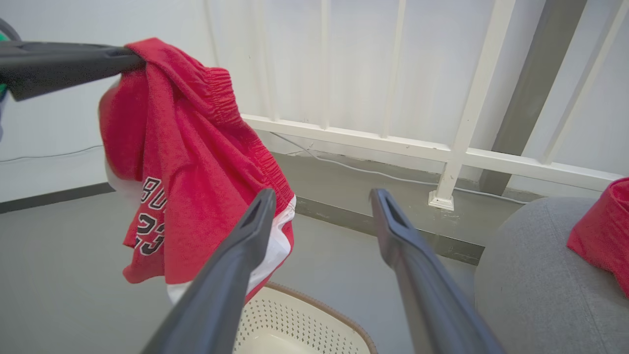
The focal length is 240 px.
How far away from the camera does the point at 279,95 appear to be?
110.0 cm

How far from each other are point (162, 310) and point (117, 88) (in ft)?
1.929

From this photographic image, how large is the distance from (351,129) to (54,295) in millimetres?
1078

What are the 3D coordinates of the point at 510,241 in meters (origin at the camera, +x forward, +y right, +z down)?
(0.385, 0.324, 0.107)

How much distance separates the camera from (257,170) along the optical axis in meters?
0.216

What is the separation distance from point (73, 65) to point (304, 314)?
47.8cm

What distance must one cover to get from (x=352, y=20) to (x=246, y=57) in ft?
1.338

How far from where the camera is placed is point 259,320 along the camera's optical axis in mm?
498

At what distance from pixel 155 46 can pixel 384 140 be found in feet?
2.136

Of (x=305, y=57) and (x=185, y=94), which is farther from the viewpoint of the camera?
(x=305, y=57)

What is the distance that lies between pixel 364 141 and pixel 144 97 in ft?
2.149

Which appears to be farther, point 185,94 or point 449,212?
point 449,212

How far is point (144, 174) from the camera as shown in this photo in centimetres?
18.1

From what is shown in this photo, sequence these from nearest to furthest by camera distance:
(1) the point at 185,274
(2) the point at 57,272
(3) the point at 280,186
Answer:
(1) the point at 185,274 < (3) the point at 280,186 < (2) the point at 57,272

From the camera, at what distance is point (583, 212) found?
327 mm

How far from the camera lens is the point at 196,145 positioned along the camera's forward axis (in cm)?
17.9

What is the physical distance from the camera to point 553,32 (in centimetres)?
59.2

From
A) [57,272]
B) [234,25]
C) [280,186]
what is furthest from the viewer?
[234,25]

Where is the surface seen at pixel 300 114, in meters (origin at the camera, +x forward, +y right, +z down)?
(1.112, -0.062, -0.284)

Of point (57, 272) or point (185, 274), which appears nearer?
point (185, 274)

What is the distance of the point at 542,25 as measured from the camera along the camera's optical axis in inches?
24.03

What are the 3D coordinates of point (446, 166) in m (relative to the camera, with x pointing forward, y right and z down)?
(0.688, 0.385, -0.027)

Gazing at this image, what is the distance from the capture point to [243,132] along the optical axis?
21.4 centimetres
